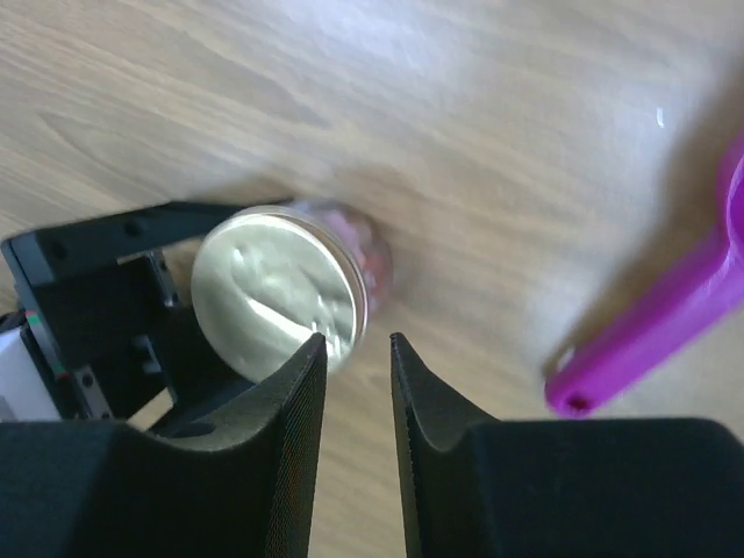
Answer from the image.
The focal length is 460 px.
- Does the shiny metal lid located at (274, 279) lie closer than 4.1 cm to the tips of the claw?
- no
